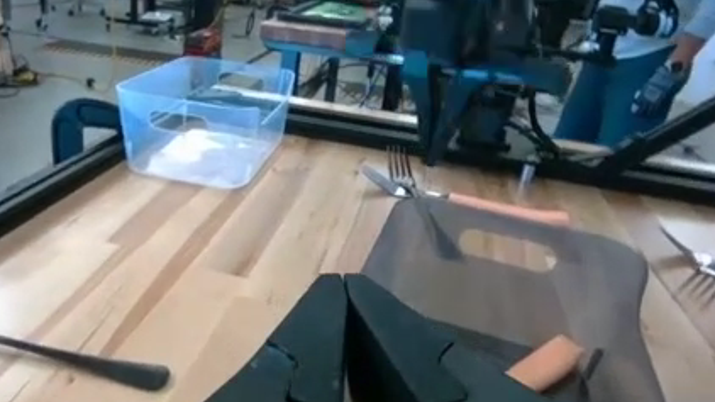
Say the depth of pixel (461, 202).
I'd say 534 mm.
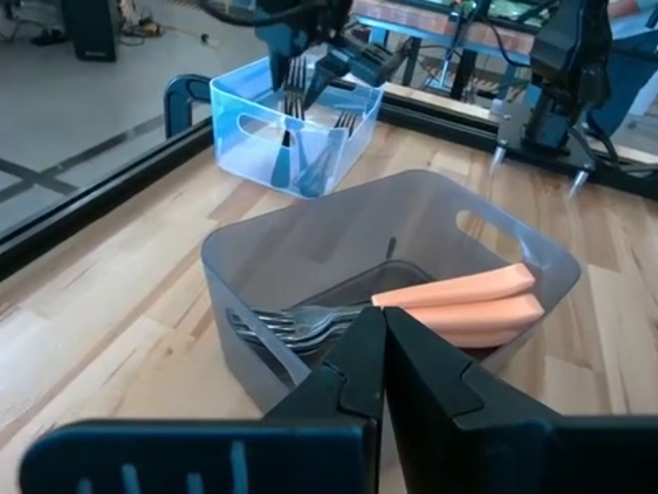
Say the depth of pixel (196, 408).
I'd say 248 mm.
